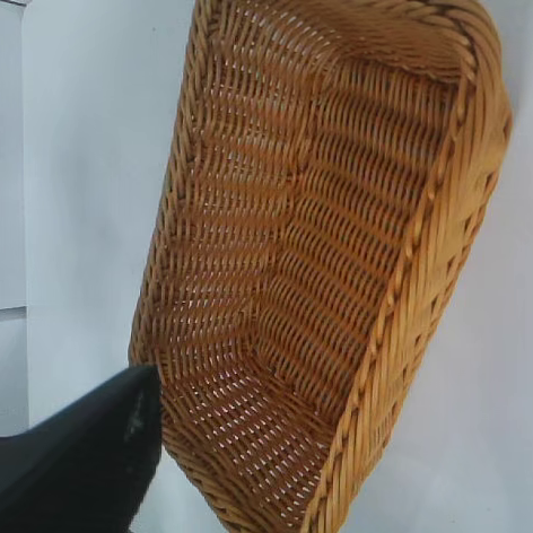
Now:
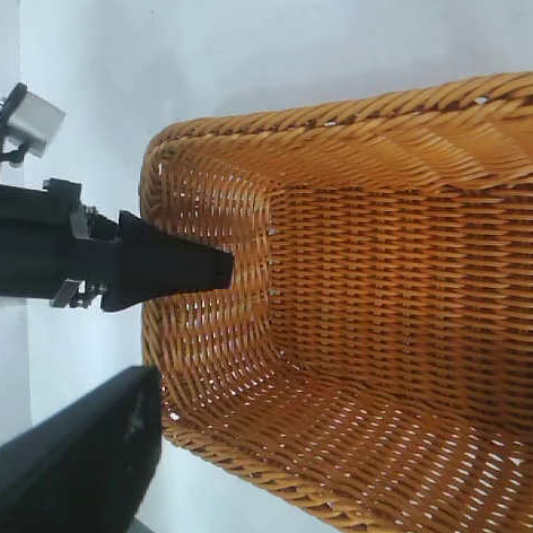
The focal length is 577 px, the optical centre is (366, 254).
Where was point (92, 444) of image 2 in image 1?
on the gripper
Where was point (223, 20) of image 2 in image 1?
hidden
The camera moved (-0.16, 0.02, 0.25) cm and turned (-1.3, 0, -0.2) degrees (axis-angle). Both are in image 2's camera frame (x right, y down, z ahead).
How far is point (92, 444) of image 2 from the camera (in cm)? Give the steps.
In image 1: it moves with the camera, so can't triangulate
Estimated depth ≈ 9.1 cm
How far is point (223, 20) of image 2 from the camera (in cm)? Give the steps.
In image 1: hidden, so can't triangulate
Estimated depth ≈ 42.4 cm
